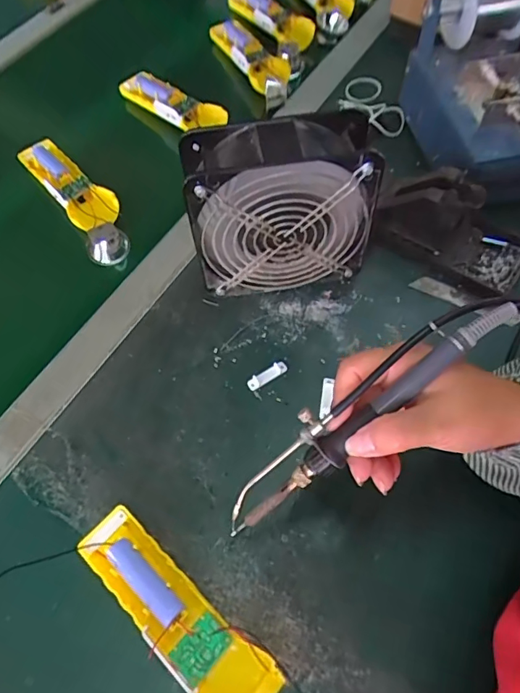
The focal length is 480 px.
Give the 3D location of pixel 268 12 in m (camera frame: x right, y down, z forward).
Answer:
(0.012, -0.471, 0.683)

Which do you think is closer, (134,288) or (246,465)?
(246,465)

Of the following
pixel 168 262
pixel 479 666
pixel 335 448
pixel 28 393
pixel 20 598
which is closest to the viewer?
pixel 335 448

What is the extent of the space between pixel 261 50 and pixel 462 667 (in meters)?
0.694

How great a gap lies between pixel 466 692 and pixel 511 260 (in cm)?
35.8

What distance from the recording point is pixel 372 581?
1.133 ft

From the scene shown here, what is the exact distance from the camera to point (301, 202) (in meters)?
0.370

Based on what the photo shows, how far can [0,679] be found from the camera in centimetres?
32.5

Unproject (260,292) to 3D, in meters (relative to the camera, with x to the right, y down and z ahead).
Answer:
(0.000, -0.052, 0.464)

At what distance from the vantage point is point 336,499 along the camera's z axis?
363 millimetres

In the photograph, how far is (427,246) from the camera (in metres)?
0.465

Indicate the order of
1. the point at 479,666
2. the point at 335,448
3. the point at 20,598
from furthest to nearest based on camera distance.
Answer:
the point at 20,598, the point at 479,666, the point at 335,448

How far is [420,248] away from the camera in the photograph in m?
0.468

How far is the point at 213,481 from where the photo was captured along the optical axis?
15.05 inches

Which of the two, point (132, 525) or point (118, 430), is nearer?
point (132, 525)

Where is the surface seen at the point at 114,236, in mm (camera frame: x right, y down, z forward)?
(-148, -112, 494)

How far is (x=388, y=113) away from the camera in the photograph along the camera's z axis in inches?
23.88

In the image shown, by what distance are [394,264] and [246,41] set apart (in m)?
0.397

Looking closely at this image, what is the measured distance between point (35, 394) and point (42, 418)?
0.024 m

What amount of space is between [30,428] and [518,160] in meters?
0.500

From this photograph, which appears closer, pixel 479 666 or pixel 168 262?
pixel 479 666

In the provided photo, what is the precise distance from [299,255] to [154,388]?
0.562 ft

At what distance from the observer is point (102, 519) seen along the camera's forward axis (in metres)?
0.367
